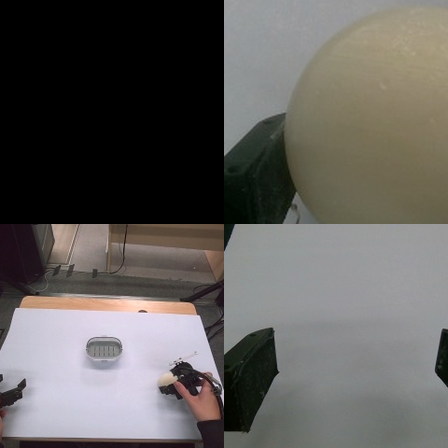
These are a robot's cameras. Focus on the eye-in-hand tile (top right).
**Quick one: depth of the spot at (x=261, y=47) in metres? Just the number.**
0.119

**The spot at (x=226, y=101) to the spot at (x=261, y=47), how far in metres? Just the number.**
0.023

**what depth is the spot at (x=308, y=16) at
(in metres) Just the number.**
0.114

